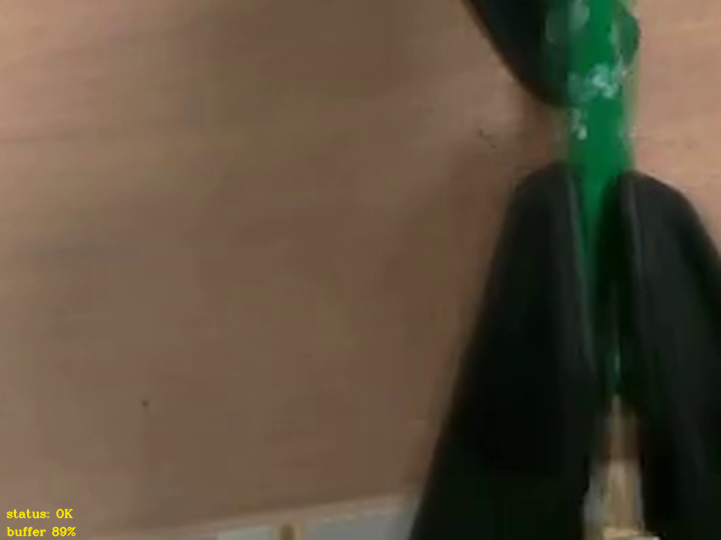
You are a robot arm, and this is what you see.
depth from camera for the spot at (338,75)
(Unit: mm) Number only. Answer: 161
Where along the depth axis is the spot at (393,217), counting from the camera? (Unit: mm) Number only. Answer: 148
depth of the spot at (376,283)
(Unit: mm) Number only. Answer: 144
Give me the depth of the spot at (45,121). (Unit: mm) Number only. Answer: 169
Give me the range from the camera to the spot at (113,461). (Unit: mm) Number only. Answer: 142
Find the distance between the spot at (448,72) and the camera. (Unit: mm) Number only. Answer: 157
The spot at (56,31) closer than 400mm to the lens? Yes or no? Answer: Yes
